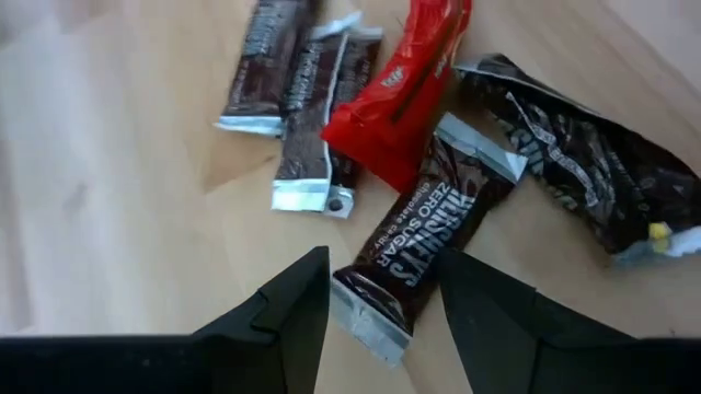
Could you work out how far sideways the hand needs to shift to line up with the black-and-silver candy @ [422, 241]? It's 11 mm right.
